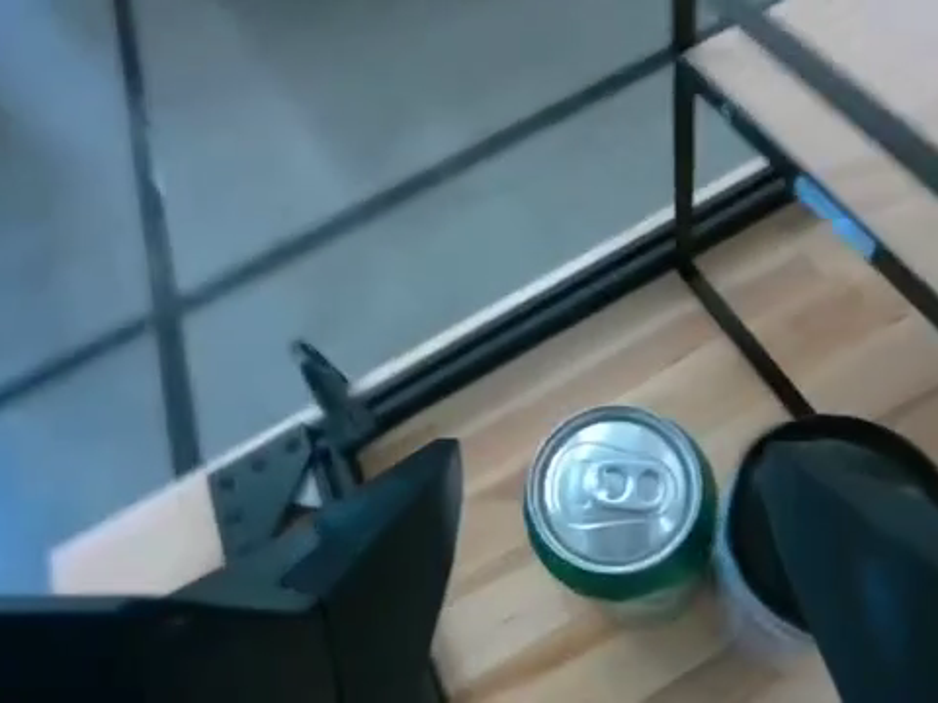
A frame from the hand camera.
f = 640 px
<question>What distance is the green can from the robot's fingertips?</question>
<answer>About 9.6 centimeters</answer>
